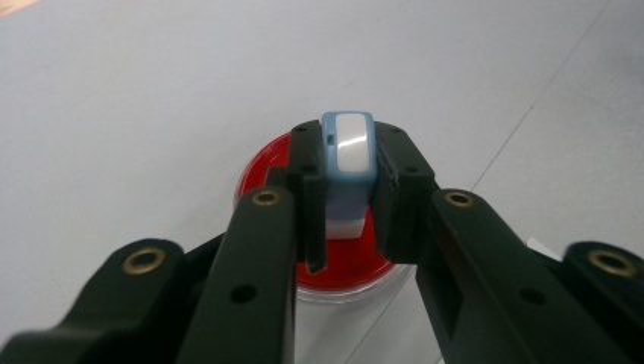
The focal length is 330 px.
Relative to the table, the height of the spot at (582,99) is 0.0 cm.
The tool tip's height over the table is 4.4 cm.
